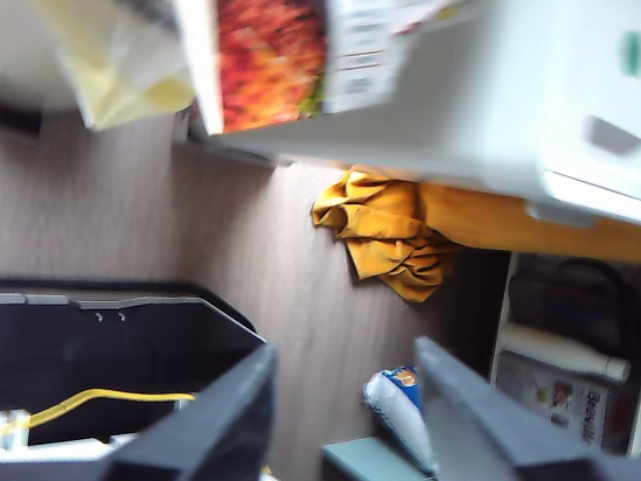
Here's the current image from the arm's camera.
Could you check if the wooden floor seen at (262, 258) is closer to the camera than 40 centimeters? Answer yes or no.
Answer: No
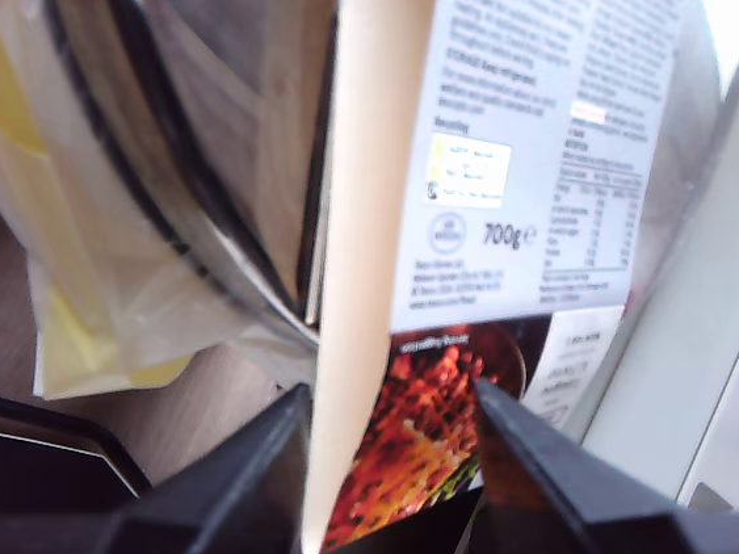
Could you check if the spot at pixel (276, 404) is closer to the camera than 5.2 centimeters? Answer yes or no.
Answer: No
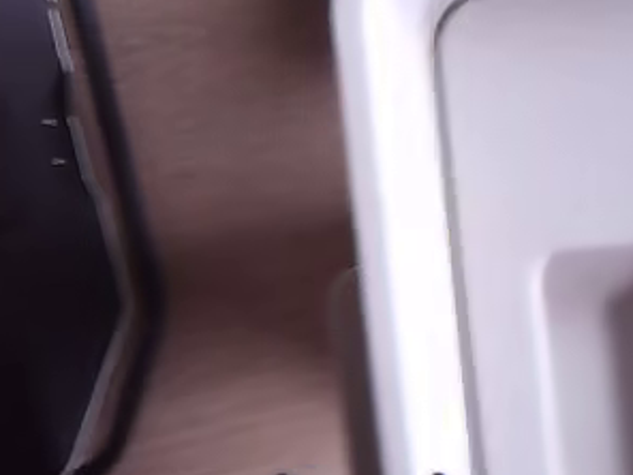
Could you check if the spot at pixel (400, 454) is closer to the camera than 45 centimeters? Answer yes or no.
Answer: Yes
